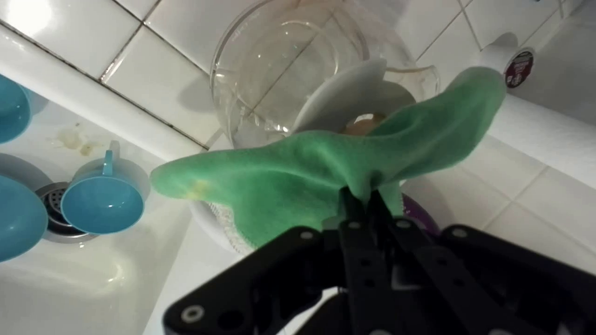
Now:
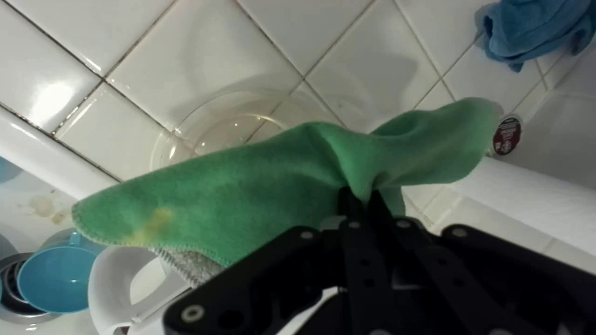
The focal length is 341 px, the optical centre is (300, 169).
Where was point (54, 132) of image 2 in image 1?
[101, 77]
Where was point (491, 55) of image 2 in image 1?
out of view
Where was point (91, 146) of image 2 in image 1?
[135, 89]
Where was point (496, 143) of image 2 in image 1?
[508, 77]
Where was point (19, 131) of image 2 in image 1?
[68, 78]
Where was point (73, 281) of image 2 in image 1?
[109, 206]
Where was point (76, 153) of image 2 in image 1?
[122, 96]
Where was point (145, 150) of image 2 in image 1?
[185, 92]
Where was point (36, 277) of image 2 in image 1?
[75, 204]
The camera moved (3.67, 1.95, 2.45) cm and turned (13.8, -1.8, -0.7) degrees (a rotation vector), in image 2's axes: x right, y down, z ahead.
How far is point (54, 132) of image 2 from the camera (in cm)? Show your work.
In image 1: (101, 77)
Lens distortion: small
Corrected for the turn = (101, 77) rotated by (-13.8, 1.8, 0.7) degrees = (122, 160)
Disparity in x = 122 − 54 = 68 px
Pixels from centre = 122 − 300 = -178 px
Depth = (focal length × move right − pixels from centre × move ahead) ÷ disparity = (341 × 3.67 − (-178) × 2.45) ÷ 68 = (1251.47 − (-436.1)) ÷ 68 = 1687.57 ÷ 68 = 24.8 cm
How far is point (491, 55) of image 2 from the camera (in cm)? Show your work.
In image 1: out of view, so can't triangulate
Estimated depth ≈ 36.4 cm
